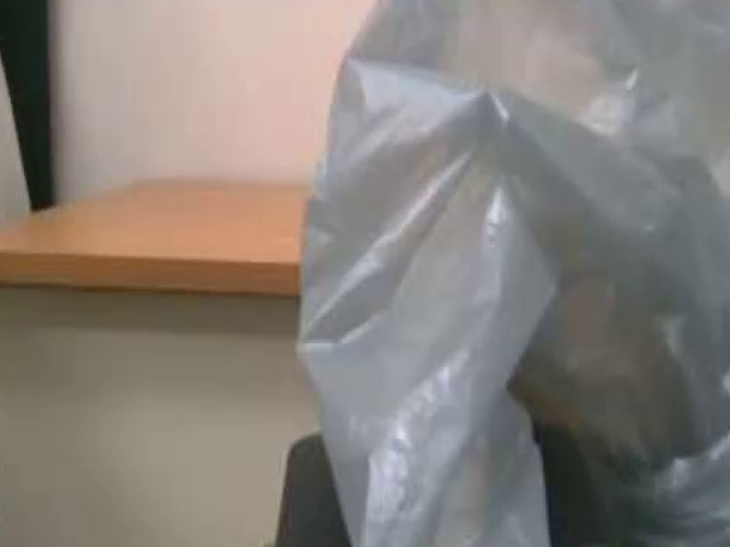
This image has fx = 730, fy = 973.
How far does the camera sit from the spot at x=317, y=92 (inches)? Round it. ~27 in
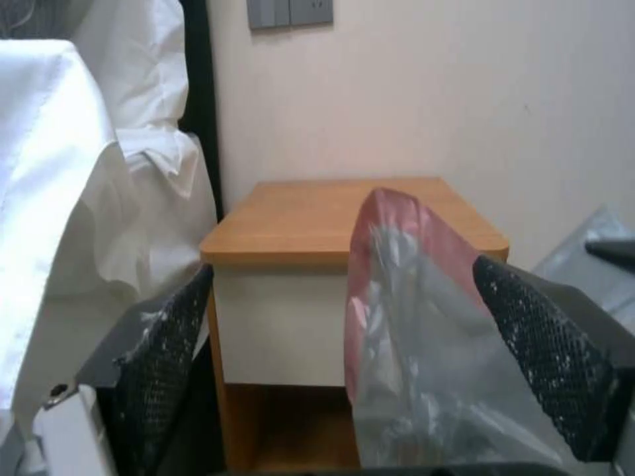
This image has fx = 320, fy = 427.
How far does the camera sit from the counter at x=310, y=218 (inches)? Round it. ~20 in
